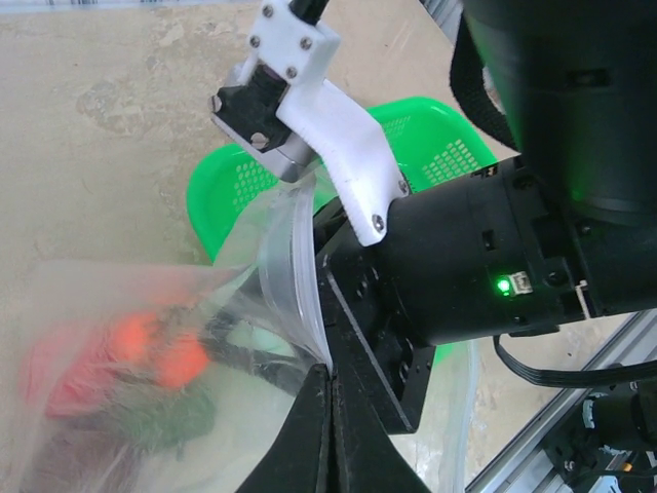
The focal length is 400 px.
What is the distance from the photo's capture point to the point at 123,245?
395mm

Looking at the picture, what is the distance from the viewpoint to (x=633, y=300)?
108mm

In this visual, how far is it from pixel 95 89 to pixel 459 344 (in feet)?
1.720

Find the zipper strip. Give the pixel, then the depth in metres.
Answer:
(293, 277), 0.124 metres

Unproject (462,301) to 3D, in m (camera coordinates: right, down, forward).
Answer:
(0.043, 0.018, 0.126)

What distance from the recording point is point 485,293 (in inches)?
4.78

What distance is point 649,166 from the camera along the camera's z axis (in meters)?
0.079

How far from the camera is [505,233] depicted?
115 millimetres

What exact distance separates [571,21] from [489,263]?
0.069 metres

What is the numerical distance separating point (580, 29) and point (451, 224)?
6.7 centimetres

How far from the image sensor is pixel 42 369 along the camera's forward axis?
1.078 ft

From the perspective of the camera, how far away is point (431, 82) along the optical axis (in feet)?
2.259

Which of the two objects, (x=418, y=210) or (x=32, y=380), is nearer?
(x=418, y=210)

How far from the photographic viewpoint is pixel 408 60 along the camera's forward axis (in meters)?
0.692

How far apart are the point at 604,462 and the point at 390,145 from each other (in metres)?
0.473

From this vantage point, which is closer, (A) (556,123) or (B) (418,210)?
(A) (556,123)

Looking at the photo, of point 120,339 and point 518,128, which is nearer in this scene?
point 518,128

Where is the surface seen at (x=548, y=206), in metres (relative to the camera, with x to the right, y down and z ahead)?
(0.062, -0.010, 0.110)
